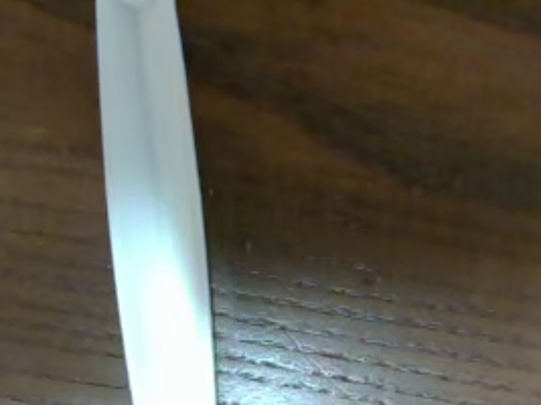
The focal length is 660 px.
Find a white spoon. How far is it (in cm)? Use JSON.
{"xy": [148, 152], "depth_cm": 7.7}
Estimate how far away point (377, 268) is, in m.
0.09
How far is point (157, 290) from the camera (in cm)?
8.4
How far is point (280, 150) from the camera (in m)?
0.08
